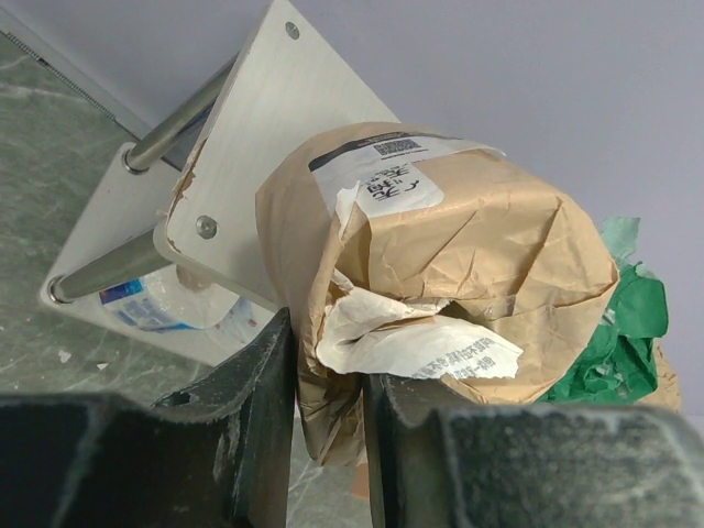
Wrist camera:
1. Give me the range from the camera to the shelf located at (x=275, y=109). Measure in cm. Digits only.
26.8
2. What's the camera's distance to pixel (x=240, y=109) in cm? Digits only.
24.9
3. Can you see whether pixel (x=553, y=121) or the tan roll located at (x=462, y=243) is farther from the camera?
pixel (x=553, y=121)
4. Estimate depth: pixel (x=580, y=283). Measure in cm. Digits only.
11.6
